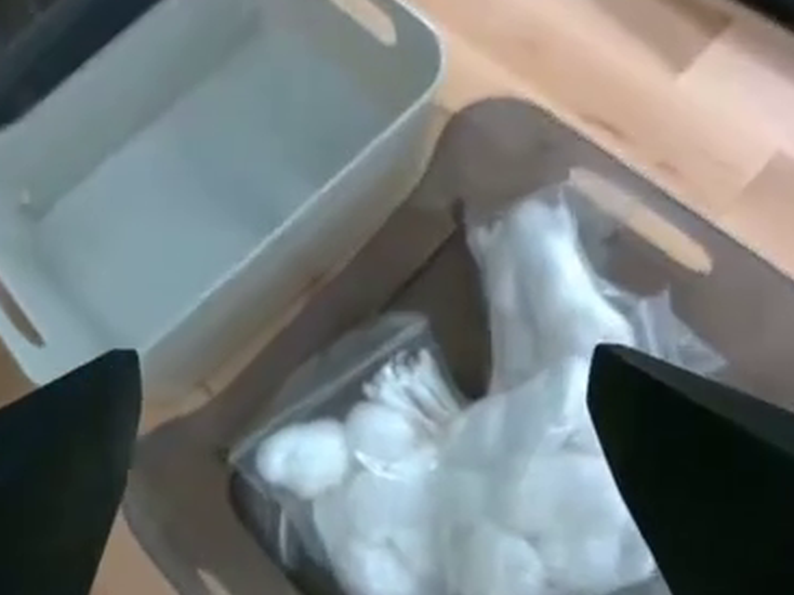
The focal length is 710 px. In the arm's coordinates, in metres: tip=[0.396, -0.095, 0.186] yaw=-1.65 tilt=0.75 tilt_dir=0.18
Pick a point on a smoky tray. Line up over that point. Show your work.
Smoky tray: pixel (751, 293)
Where the gripper would land: (443, 467)
Error right in the image ~ 0.099 m
Error up in the image ~ 0.049 m
Image right, in the arm's axes = (cos(yaw), sin(yaw)) = (cos(-1.65), sin(-1.65)) = (-0.079, -0.997)
Image up, in the arm's axes = (-sin(yaw), cos(yaw)) = (0.997, -0.079)
Move = error right * image right + error up * image up = 0.099 * (-0.079, -0.997) + 0.049 * (0.997, -0.079) = (0.041, -0.103) m
New position = tip + move = (0.396, -0.095) + (0.041, -0.103) = (0.437, -0.198) m
Distance to move = sqrt(0.041**2 + (-0.103)**2) = 0.111 m
Lined up to begin with (within 0.02 m)? 0.111 >= 0.02, so no
